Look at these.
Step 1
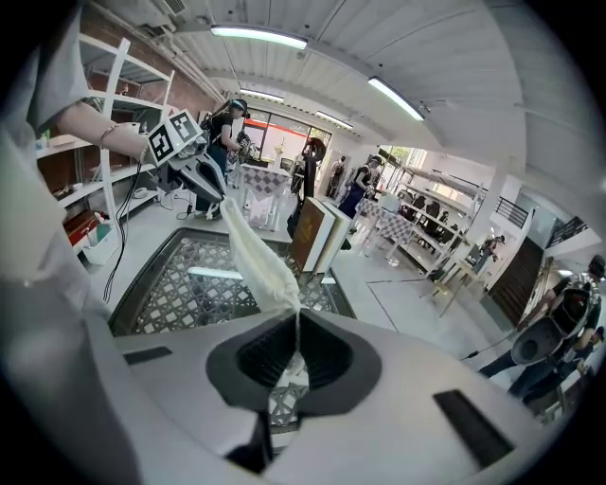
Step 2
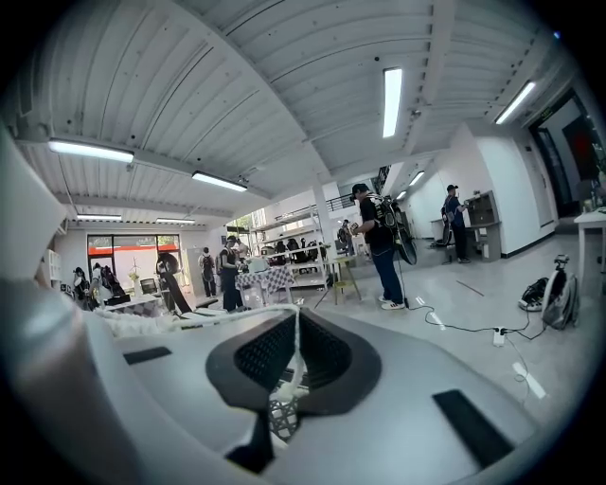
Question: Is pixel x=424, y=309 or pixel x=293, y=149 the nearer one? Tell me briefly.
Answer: Going with pixel x=424, y=309.

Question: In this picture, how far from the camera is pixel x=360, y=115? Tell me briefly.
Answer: Around 179 cm.

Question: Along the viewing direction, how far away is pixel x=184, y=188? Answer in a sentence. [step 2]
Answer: I'd say 273 cm.

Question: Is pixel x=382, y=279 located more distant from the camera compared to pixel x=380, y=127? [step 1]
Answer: no

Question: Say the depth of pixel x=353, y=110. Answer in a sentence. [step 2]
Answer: Its depth is about 170 cm.

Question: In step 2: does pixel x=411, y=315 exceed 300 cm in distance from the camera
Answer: no

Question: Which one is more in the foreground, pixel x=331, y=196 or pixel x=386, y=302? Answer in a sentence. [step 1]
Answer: Pixel x=386, y=302 is nearer.

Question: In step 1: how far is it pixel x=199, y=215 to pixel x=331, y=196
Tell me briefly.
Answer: 485 cm

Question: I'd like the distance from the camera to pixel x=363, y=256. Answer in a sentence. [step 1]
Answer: It's 223 cm away.

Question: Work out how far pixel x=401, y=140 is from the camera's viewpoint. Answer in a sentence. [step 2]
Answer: Its depth is about 246 cm.

